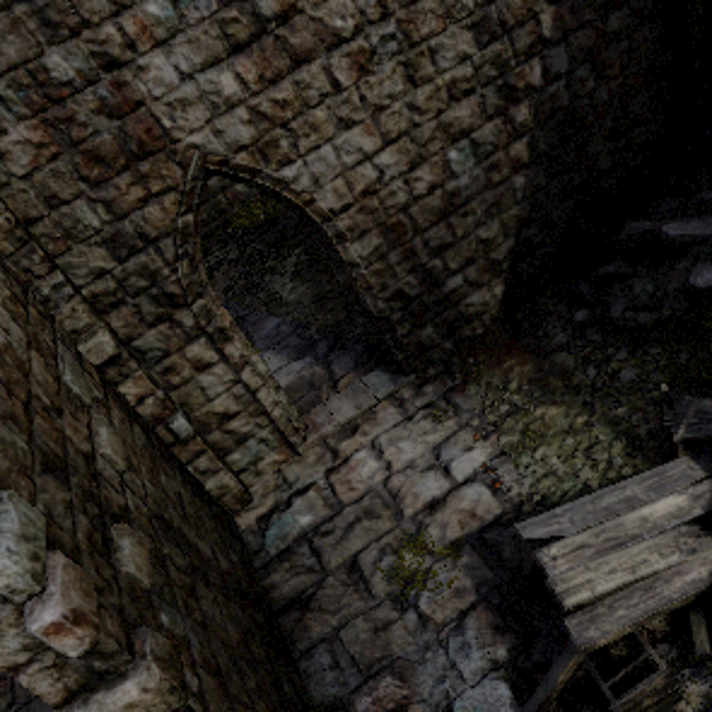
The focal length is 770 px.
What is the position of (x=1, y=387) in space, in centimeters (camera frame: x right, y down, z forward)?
(-271, 31, 681)

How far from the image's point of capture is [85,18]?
8610 mm

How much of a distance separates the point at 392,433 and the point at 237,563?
2.77 m

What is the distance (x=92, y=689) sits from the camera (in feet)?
18.3

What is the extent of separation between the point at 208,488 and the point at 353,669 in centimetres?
353

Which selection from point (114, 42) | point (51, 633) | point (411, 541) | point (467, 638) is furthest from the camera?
point (411, 541)

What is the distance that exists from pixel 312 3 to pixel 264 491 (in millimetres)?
6249

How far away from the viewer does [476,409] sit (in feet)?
34.8

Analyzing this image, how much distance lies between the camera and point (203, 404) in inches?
422

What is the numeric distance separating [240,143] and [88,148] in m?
1.55

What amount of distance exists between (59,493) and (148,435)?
3.43 m

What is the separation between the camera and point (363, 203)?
10.3 metres

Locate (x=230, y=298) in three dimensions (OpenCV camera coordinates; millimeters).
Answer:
(-2377, -1074, 16824)

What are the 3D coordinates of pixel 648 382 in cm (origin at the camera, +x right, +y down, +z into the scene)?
(370, 35, 924)

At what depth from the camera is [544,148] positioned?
10.7m

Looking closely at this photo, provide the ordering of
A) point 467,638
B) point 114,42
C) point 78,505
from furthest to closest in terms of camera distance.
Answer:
point 114,42, point 467,638, point 78,505

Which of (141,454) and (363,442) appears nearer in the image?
(141,454)

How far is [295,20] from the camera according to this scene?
29.9ft

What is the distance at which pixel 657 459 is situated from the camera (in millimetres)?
8392

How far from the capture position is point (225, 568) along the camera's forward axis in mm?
9111

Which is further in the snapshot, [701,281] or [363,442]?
[363,442]

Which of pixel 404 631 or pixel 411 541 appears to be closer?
pixel 404 631

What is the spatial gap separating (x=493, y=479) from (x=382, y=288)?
3129 millimetres
